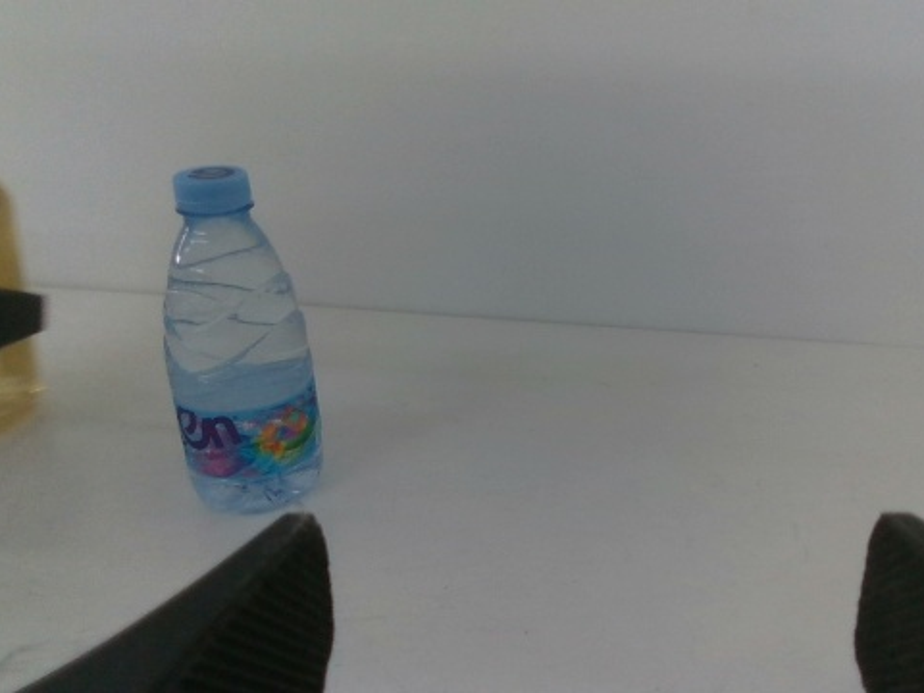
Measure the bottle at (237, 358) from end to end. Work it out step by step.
Actual span ~ 16.8 cm
Edges: (202, 168), (266, 509)
Span in the image = sqrt((266 - 202)**2 + (509 - 168)**2) = 347 px
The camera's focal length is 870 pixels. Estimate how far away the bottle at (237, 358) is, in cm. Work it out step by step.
Depth = focal length * actual span / span in the image = 870 * 16.8 / 347 = 42.1 cm
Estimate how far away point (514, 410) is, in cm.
54.1
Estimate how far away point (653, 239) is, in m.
0.624
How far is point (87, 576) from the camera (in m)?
0.393
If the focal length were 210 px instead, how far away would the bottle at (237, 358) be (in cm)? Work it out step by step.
Depth = focal length * actual span / span in the image = 210 * 16.8 / 347 = 10.2 cm
